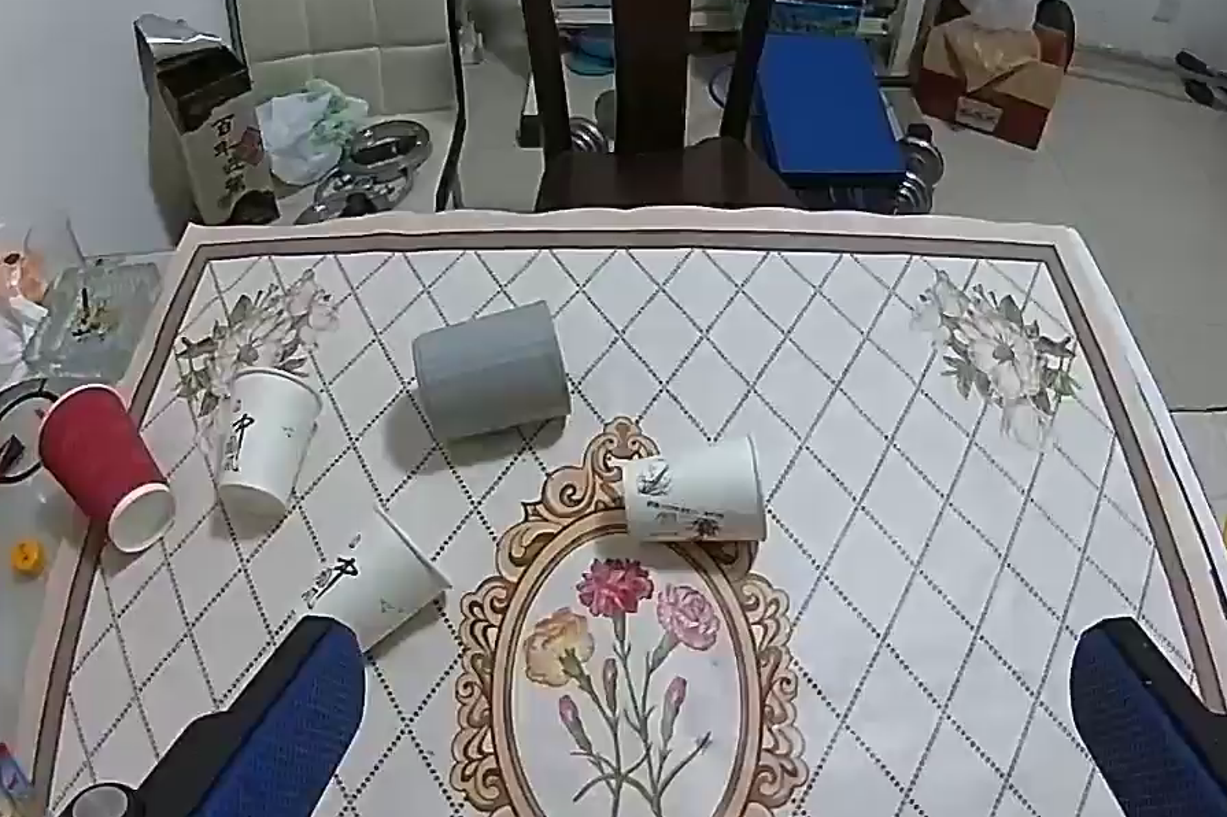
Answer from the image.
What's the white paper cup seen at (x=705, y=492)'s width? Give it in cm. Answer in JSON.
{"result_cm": 5.5}

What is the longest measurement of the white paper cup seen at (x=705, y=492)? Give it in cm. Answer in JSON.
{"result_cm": 8.4}

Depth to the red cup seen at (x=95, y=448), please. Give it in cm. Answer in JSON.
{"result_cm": 47.3}

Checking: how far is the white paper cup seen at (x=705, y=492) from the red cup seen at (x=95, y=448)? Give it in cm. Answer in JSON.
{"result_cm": 43.0}

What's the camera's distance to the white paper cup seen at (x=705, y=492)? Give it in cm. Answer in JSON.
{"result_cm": 51.3}

